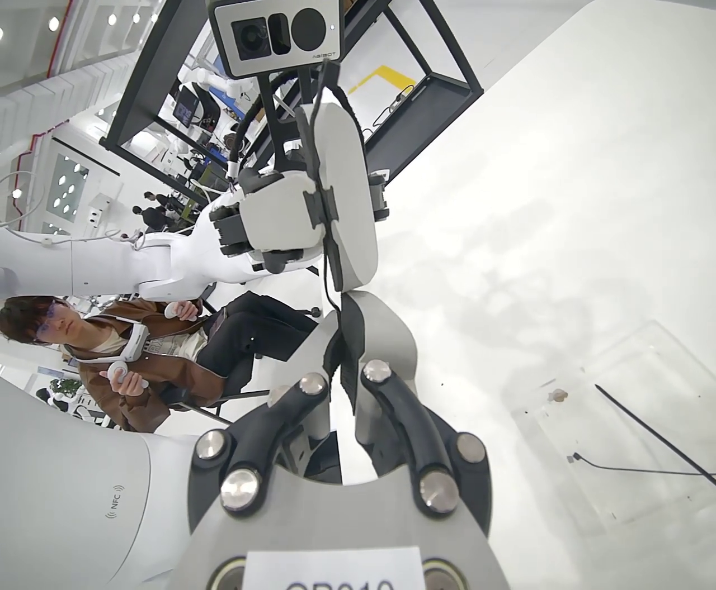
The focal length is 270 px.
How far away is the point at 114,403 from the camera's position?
883mm

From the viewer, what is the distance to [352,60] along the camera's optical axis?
2888 mm

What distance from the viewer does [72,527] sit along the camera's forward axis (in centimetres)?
26.9

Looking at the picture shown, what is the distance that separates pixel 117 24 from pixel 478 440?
5990mm

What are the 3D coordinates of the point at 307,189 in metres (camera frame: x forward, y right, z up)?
(0.100, -0.015, 0.038)

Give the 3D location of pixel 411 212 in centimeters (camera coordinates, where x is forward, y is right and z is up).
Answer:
(40.1, 9.6, 11.9)

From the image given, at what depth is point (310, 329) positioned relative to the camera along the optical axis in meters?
1.071

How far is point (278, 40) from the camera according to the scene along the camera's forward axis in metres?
0.128

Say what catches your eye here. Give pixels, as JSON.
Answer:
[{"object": "clear plastic tray", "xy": [643, 342]}]

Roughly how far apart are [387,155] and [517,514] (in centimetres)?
93.8

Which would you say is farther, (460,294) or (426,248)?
(426,248)

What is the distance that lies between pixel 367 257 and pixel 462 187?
11.94 inches

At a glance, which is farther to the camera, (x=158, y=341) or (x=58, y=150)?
(x=58, y=150)

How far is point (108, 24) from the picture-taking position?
3115 millimetres

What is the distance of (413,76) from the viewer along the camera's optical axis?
5.723ft

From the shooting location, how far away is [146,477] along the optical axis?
352 mm

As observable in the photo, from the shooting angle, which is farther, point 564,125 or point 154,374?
point 154,374

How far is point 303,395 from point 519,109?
439 millimetres
